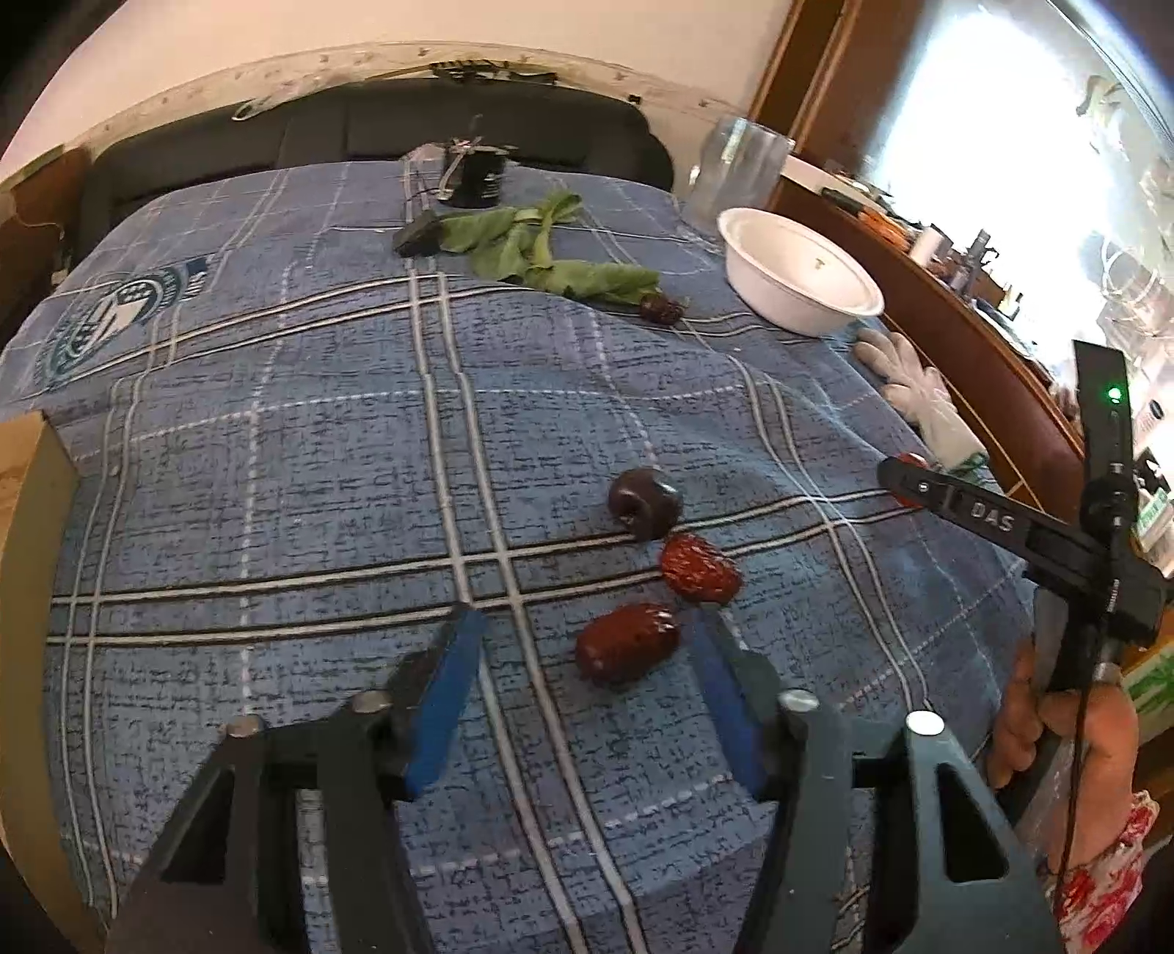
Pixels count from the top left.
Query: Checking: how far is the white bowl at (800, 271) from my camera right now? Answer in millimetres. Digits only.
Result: 337
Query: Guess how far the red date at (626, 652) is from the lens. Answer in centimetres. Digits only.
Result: 11.6
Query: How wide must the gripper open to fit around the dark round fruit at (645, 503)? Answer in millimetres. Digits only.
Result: 26
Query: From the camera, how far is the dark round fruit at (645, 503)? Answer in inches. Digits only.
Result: 5.7
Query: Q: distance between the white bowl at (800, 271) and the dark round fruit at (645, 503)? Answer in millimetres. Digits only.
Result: 329
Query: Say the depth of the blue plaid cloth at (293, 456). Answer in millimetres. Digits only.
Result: 136
